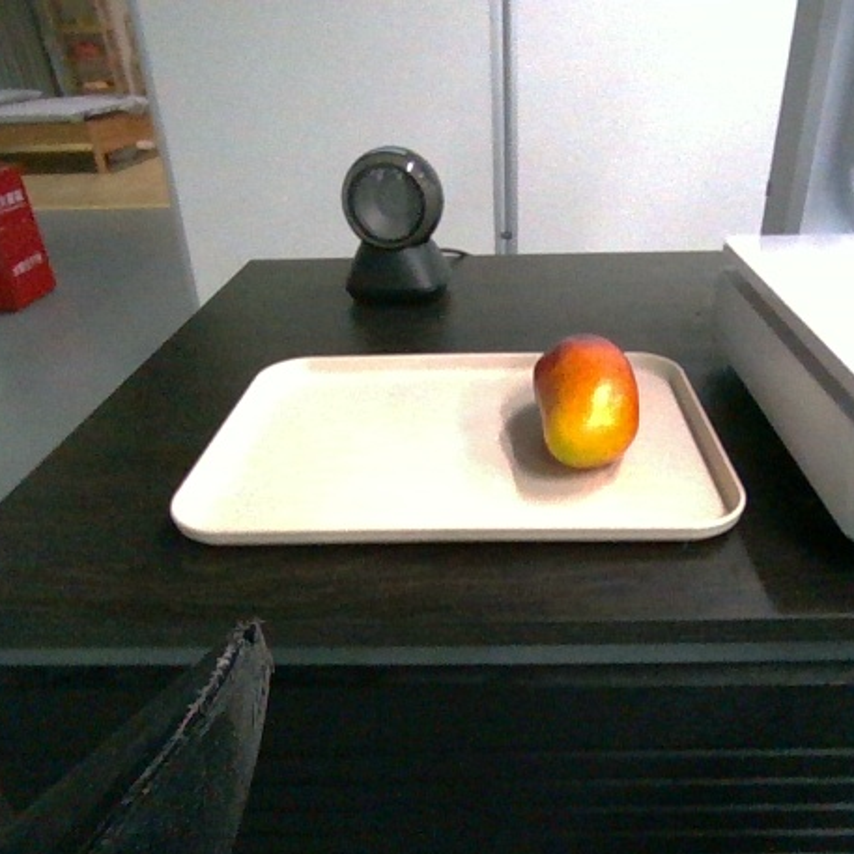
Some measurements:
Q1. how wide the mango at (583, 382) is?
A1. Probably around 5.7 cm.

